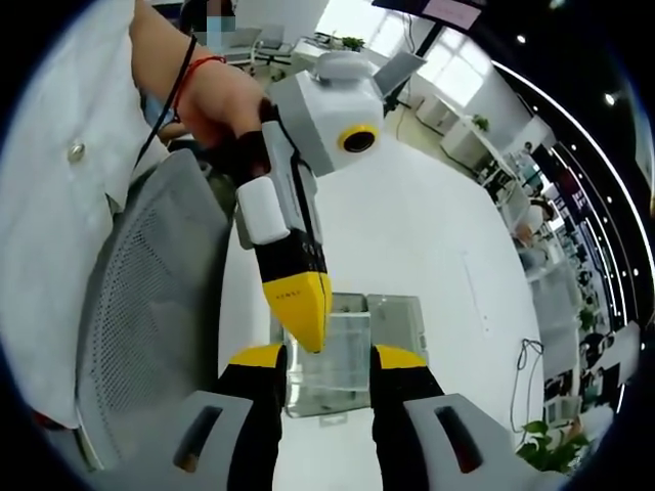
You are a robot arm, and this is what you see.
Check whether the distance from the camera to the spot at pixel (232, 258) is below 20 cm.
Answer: no
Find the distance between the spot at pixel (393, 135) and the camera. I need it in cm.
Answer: approx. 264.0 cm
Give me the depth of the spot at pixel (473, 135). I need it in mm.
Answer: approx. 2736 mm
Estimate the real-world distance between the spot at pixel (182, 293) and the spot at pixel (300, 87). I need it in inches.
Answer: approx. 9.9 in
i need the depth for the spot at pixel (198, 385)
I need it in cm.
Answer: approx. 20.4 cm
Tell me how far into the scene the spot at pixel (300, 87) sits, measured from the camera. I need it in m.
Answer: approx. 0.103 m
